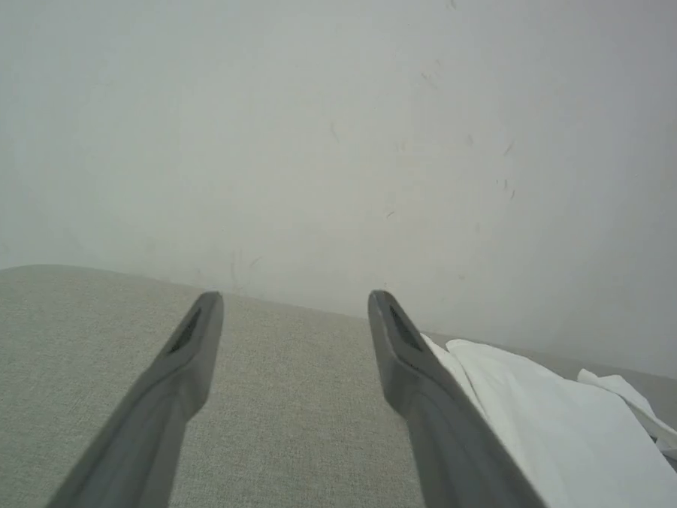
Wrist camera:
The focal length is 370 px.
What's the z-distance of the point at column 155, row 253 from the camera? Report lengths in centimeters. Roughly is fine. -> 59
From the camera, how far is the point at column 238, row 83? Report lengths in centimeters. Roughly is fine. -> 51
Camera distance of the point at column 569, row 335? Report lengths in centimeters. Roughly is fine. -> 70
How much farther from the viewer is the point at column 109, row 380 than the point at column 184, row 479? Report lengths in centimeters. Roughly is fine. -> 6
